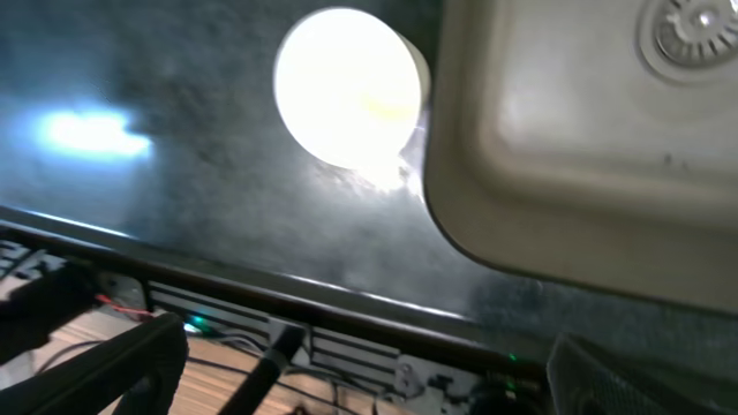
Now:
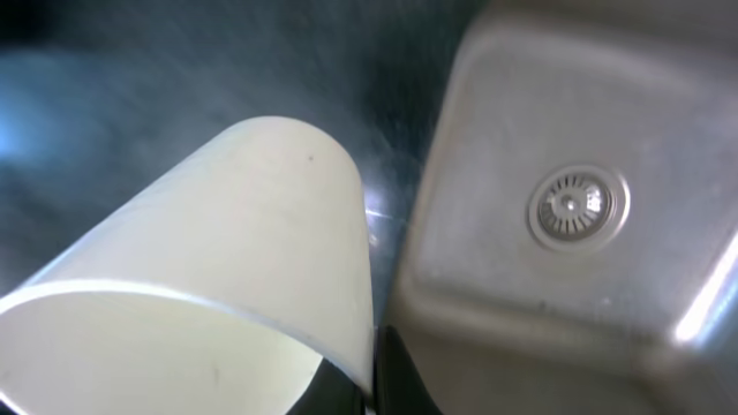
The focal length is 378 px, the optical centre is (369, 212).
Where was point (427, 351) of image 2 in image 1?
[513, 208]
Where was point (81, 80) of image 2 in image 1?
out of view
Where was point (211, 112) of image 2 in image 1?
out of view
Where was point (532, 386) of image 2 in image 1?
[653, 248]
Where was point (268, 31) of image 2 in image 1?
out of view
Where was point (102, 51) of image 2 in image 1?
out of view
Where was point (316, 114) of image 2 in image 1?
out of view
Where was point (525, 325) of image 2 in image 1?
[647, 185]
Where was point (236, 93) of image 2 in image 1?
out of view
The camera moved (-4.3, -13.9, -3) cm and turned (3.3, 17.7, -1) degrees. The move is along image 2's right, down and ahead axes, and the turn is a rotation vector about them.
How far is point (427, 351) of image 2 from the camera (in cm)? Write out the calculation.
In image 1: (513, 208)
Lens distortion: small
Without the rotation = (513, 208) rotated by (-3.3, -17.7, 1) degrees = (390, 231)
Shift in y = 231 - 351 = -120 px
Pixels from centre = 231 - 212 = 19 px
Depth = (focal length × move down - pixels from centre × move ahead) / shift = (378 × (-13.9) - 19 × (-3)) / (-120) = (-5254.2 - (-57)) / (-120) = -5197.2 / (-120) = 43.3 cm
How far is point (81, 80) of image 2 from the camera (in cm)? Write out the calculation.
In image 1: out of view, so can't triangulate
Depth ≈ 23.5 cm
